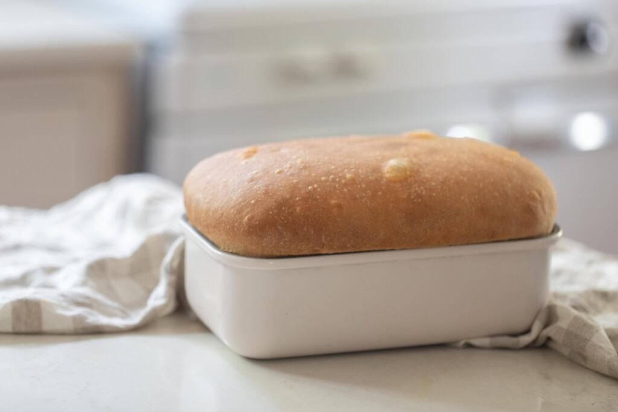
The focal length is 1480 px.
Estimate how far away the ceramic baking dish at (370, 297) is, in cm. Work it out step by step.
Edges: (184, 287), (549, 294)
True size ≈ 24.8 cm
Size in the image = sqrt((549 - 184)^2 + (294 - 287)^2) = 365 px
Depth = focal length * true size / size in the image = 1480 * 24.8 / 365 = 100.6 cm
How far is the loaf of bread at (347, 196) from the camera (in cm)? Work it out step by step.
Edges: (185, 203), (551, 182)
True size ≈ 24.7 cm
Size in the image = sqrt((551 - 185)^2 + (203 - 182)^2) = 367 px
Depth = focal length * true size / size in the image = 1480 * 24.7 / 367 = 99.6 cm
